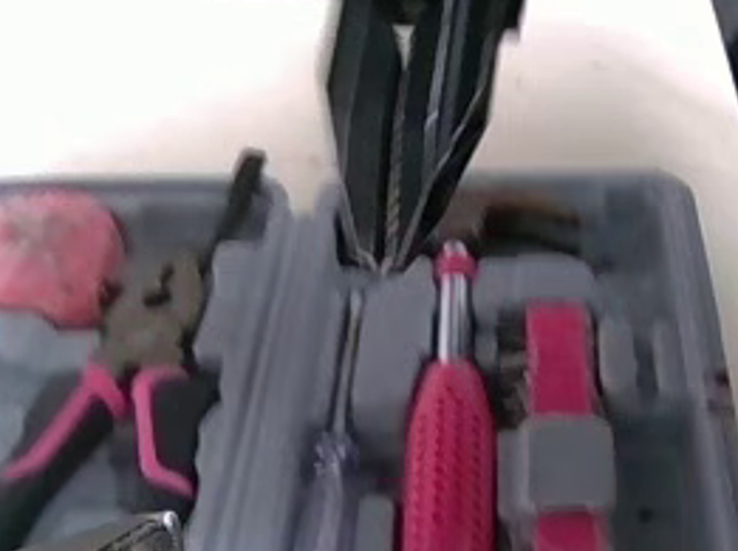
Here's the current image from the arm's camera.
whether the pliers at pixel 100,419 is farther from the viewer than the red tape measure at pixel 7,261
No
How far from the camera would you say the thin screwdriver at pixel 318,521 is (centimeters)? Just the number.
26.4
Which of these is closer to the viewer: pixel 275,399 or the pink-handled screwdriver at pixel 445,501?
pink-handled screwdriver at pixel 445,501
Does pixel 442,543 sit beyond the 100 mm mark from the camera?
Yes
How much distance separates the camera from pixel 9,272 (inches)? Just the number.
13.6
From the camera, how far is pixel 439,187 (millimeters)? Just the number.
226
